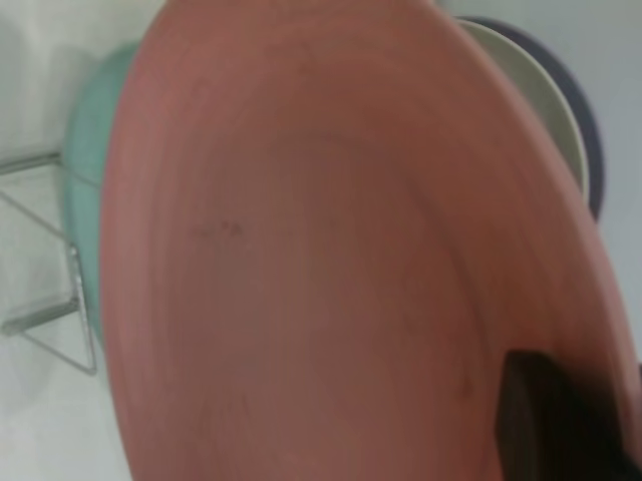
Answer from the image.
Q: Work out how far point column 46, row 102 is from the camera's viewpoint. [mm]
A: 324 millimeters.
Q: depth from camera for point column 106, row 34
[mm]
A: 340 millimeters.
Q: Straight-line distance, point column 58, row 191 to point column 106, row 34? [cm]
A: 9.1 centimeters.
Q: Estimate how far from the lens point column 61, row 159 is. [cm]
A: 33.2 centimeters.
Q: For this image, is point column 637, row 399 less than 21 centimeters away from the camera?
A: Yep.
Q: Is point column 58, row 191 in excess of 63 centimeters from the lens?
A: Nope.
